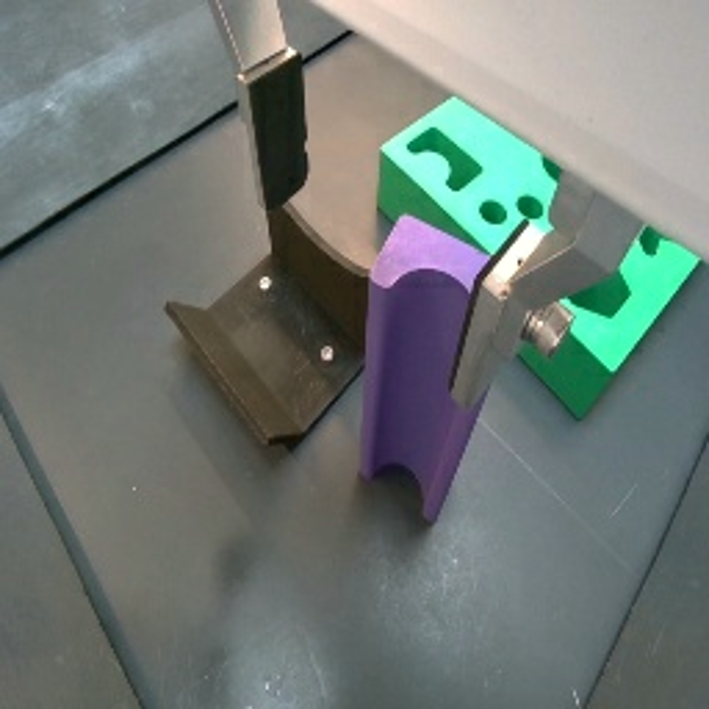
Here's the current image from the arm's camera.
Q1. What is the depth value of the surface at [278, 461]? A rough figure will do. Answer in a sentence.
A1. From where the picture was taken, the surface at [278, 461] is about 31 cm away.

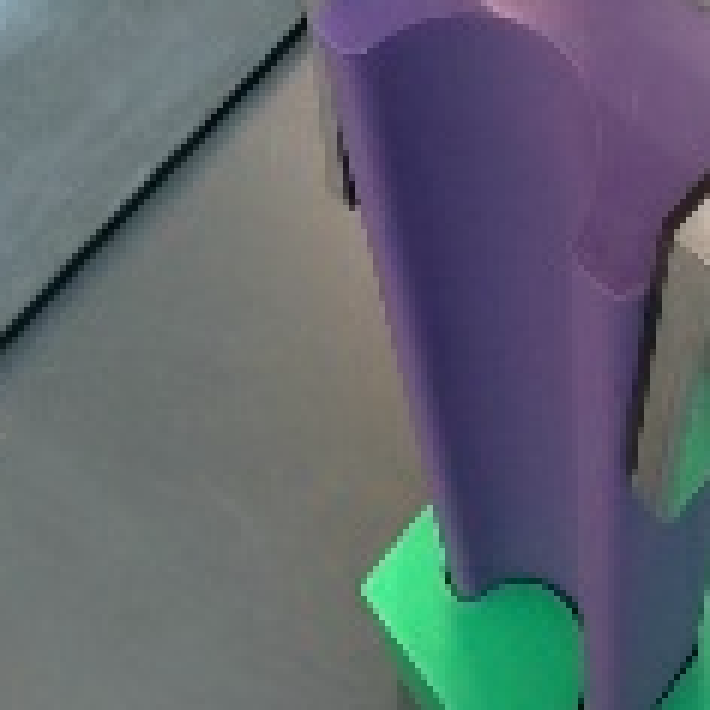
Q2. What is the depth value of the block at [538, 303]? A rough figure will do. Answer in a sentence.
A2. From where the picture was taken, the block at [538, 303] is about 16 cm away.

